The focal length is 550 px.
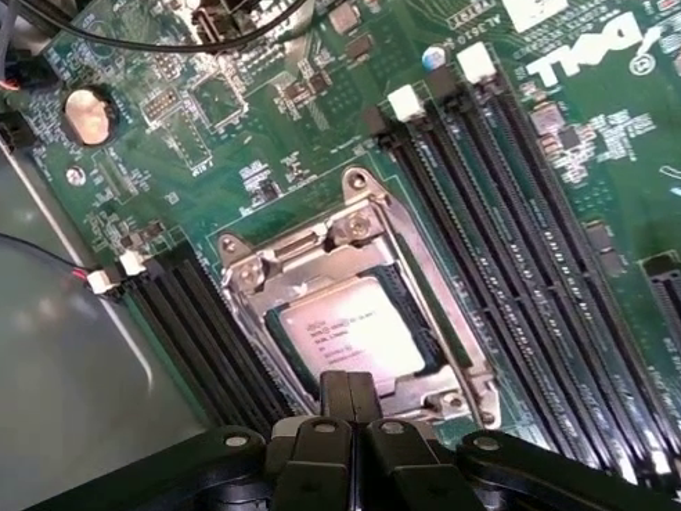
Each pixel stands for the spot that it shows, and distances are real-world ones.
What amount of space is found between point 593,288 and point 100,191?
0.589 ft

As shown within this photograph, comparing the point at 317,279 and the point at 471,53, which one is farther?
the point at 317,279

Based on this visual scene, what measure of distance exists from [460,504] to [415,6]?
0.417ft

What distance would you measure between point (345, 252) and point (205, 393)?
0.097m

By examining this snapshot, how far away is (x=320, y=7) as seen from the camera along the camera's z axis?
15.9cm

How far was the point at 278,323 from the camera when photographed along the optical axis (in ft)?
0.663

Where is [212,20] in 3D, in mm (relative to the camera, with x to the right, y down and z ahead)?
(-38, -69, 156)

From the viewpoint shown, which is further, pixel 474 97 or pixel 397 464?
pixel 474 97

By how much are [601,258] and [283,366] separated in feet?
0.384

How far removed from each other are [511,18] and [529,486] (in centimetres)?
11.5

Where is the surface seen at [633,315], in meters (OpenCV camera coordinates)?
(0.087, 0.018, 0.168)

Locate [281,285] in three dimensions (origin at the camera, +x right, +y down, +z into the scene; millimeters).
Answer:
(-21, 11, 192)

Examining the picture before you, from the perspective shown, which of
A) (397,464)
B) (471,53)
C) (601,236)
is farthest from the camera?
(601,236)

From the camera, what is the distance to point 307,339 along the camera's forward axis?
19.7 centimetres

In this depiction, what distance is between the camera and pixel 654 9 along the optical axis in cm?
13.7

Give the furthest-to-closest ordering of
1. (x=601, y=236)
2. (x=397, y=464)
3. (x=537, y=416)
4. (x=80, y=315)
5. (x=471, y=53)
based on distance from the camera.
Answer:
(x=80, y=315), (x=537, y=416), (x=601, y=236), (x=471, y=53), (x=397, y=464)

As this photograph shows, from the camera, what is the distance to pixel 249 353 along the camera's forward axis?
0.709 feet

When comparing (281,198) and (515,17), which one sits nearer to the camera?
(515,17)

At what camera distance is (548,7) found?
0.468ft

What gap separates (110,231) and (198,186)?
5.0 cm

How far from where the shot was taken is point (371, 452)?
0.108m

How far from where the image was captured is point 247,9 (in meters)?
0.162

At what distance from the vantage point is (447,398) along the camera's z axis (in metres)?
0.190
